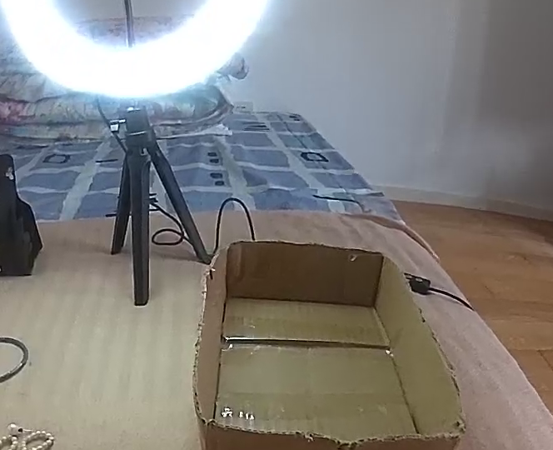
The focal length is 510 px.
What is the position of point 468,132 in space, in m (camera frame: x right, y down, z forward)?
(0.752, -0.402, 1.918)

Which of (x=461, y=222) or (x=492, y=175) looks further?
(x=492, y=175)

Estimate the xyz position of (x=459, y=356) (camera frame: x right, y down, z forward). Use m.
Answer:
(0.183, 0.118, 0.472)

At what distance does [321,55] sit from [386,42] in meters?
0.241

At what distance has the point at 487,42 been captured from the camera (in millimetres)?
1783

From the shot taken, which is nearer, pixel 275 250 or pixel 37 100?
pixel 275 250

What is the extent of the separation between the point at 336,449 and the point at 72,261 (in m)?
0.439

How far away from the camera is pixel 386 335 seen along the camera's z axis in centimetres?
46.8

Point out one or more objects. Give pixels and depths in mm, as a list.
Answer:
- cardboard box (324, 379): 404 mm

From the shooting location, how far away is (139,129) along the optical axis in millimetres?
521

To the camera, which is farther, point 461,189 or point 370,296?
point 461,189

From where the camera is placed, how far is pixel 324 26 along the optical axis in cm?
171.1

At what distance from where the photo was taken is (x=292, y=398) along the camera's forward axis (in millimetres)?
379

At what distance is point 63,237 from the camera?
0.653 meters

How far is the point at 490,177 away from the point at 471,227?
32.3cm

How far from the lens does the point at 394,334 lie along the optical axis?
451 mm

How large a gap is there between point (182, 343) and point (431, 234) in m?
1.389

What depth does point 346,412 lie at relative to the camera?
1.201ft
